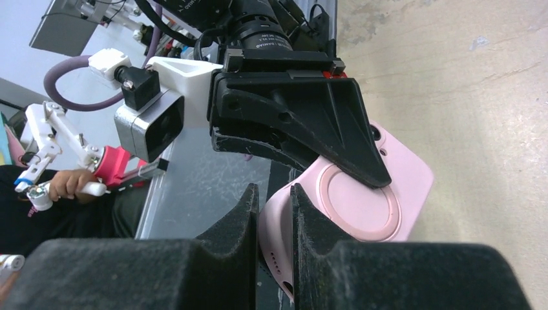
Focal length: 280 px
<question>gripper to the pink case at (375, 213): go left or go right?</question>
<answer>Right</answer>
